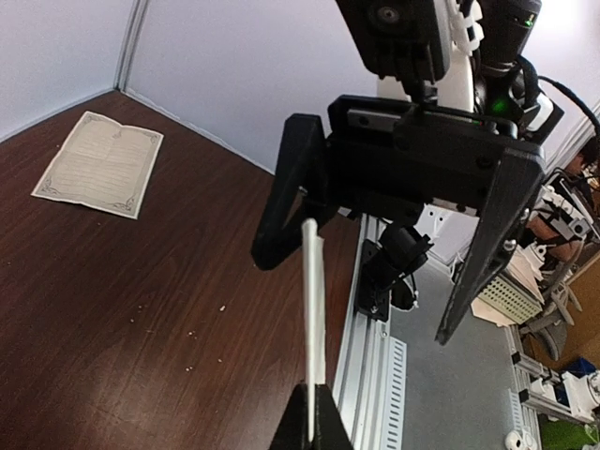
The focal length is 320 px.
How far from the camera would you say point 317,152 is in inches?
6.20

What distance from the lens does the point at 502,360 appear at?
24.77 inches

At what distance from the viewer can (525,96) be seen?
0.197 meters

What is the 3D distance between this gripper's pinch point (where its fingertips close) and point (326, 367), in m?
0.358

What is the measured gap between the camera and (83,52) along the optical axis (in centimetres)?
48.8

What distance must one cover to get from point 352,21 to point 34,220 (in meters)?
0.475

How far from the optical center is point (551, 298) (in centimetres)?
152.0

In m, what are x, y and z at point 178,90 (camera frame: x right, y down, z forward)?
(-0.319, -0.355, 0.678)

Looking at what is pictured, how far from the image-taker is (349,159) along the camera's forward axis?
0.576 ft

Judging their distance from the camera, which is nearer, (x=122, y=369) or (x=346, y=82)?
(x=122, y=369)

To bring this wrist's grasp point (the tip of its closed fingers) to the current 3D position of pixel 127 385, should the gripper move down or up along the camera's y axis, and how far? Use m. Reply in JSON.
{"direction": "down", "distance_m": 0.112}

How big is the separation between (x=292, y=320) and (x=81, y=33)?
70.7 cm

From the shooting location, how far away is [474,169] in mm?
126

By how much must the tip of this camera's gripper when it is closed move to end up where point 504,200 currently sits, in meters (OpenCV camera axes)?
(0.073, -0.066, 0.009)

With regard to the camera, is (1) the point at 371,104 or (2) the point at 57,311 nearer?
(1) the point at 371,104

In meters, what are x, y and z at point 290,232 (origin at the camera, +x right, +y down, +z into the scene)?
(-0.009, -0.001, 0.159)

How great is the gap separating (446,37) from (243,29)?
0.629 m

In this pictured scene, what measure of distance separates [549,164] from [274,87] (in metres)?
0.648

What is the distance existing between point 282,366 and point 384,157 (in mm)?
325

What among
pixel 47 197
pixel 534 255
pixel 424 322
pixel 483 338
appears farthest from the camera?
pixel 534 255

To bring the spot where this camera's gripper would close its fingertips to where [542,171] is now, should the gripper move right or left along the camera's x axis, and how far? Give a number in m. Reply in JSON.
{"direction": "right", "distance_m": 0.091}

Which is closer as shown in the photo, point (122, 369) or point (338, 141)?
point (338, 141)

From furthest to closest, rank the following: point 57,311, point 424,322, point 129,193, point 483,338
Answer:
point 483,338
point 424,322
point 129,193
point 57,311

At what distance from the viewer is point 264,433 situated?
317mm

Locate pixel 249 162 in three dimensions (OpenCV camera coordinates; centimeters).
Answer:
(-13.0, -16.1, 68.5)

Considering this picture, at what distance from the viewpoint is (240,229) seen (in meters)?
0.531

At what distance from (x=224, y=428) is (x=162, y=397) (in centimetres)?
7.7
